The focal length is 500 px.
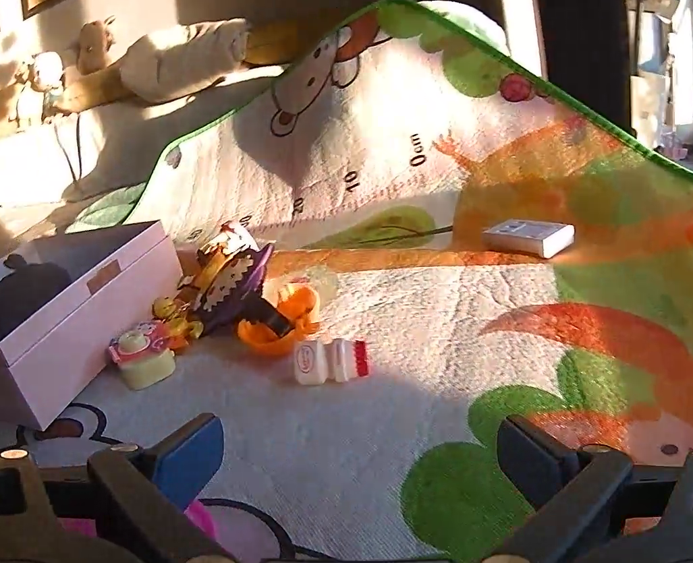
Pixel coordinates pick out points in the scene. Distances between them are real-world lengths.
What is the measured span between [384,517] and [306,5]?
151.1cm

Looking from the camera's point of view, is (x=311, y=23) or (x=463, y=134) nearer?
(x=463, y=134)

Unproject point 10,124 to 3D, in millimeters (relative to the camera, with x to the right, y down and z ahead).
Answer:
(-1365, -649, 1639)

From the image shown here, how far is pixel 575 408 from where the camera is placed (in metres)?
0.24

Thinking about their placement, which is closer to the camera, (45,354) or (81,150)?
(45,354)

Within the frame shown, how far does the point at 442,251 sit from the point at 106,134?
1.35 metres

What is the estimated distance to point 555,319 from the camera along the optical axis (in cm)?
32.5

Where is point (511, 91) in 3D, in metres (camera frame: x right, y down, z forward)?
(0.202, -0.236, 0.565)

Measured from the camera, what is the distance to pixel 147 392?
30.9cm

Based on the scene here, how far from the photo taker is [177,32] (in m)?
1.34

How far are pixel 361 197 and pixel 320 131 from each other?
0.13 metres

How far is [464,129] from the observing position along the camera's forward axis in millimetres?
596

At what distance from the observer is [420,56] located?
623 millimetres

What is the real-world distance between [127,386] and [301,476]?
0.16 meters

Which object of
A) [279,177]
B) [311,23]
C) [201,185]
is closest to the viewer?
[279,177]

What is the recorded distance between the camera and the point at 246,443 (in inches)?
10.08

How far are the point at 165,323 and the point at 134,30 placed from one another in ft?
5.26

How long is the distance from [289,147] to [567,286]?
1.703 feet

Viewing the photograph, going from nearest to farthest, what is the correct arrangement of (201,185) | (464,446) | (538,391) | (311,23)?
(464,446), (538,391), (201,185), (311,23)

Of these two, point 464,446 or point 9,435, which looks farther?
point 9,435

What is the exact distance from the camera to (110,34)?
1.50m

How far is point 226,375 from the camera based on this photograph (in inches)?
12.47

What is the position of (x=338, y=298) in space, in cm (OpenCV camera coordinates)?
(-0.6, 1.3, 39.6)
